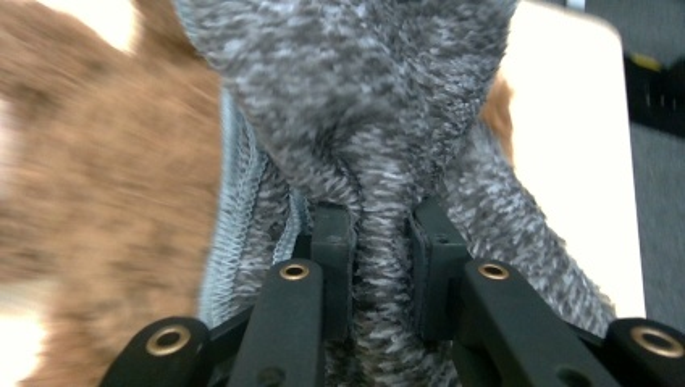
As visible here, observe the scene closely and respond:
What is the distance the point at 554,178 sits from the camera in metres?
0.255

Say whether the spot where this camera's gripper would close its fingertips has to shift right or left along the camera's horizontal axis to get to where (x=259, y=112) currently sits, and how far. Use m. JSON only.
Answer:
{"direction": "left", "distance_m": 0.028}

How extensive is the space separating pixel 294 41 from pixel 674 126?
1.637m

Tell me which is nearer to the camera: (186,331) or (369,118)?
(186,331)

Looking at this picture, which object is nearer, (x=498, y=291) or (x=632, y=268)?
(x=498, y=291)

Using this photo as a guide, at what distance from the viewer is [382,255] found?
0.271ft

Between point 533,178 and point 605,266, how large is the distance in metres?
0.073

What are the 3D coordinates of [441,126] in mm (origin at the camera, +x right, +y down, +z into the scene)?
(26, -18, 93)

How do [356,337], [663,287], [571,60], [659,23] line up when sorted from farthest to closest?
1. [659,23]
2. [663,287]
3. [571,60]
4. [356,337]

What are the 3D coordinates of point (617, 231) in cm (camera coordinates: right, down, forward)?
(19.1, 2.7, 24.1)

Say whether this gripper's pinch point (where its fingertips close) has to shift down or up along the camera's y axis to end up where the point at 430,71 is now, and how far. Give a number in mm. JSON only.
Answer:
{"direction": "up", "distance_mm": 38}

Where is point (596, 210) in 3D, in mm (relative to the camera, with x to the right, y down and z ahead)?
(180, 12, 247)

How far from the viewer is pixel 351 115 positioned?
0.083m

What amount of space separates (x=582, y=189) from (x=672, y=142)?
133.7 cm

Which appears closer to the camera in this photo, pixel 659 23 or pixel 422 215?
pixel 422 215

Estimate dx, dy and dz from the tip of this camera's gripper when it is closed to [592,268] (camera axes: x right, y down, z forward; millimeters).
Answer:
(154, 43, 115)

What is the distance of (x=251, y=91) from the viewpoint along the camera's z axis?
0.262 feet

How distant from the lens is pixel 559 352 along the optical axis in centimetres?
5.0

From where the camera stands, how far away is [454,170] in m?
0.100

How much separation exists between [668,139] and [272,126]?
5.194 ft

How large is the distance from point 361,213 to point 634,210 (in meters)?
0.262

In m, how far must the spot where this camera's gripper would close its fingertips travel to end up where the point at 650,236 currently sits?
1.285

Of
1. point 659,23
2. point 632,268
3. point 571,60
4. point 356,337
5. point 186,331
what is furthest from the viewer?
point 659,23

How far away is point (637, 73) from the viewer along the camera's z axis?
1302 mm

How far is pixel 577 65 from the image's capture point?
311 mm

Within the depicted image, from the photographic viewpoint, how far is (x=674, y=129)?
1205 mm
